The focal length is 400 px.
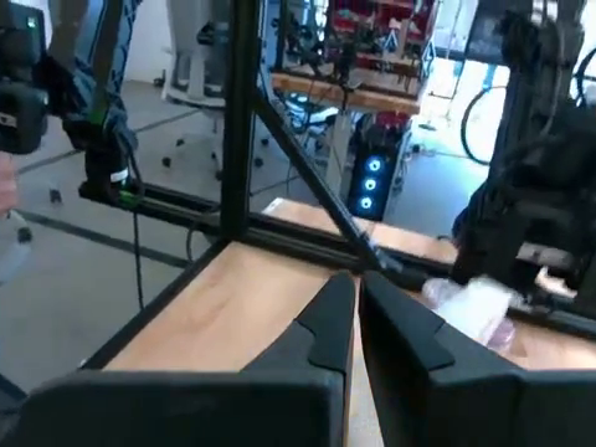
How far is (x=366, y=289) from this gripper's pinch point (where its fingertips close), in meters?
0.018

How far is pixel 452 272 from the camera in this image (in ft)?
1.862

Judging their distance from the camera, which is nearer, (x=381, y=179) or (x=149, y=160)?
(x=381, y=179)

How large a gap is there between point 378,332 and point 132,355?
1.339 ft

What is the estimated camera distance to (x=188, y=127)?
137.55 inches

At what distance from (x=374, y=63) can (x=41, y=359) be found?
6.890ft

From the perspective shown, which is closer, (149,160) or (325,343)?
(325,343)

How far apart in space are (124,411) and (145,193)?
0.741m

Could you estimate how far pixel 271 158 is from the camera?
293.2cm

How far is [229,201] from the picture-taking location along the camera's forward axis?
615mm

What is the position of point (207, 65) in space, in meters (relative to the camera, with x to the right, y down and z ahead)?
(-0.566, -1.006, 2.608)

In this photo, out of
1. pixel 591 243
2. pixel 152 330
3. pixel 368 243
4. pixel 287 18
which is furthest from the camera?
pixel 287 18

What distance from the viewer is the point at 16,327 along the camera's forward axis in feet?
4.644

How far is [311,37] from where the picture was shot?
8.174 feet

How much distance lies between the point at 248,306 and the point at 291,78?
1944 mm

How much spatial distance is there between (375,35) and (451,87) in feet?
5.204

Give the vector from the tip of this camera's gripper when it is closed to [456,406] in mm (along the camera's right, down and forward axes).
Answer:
(-1, 3, -62)

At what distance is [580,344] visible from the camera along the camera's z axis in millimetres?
508

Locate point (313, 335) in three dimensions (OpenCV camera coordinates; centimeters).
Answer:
(0.3, 1.9, 6.9)

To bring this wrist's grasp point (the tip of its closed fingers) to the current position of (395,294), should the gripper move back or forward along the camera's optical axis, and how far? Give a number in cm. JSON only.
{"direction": "back", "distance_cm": 2.2}

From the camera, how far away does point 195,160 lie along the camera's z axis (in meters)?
2.941

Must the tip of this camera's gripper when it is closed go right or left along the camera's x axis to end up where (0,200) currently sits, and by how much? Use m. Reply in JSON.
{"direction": "left", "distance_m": 0.347}

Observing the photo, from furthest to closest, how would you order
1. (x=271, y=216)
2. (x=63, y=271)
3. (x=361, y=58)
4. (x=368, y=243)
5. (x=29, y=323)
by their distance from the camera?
(x=361, y=58)
(x=63, y=271)
(x=29, y=323)
(x=271, y=216)
(x=368, y=243)

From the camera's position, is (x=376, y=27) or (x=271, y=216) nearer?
(x=271, y=216)

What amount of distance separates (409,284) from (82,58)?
1.825ft

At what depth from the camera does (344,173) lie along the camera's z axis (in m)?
2.408

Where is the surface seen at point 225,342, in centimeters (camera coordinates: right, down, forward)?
(-8.0, 13.2, 45.6)
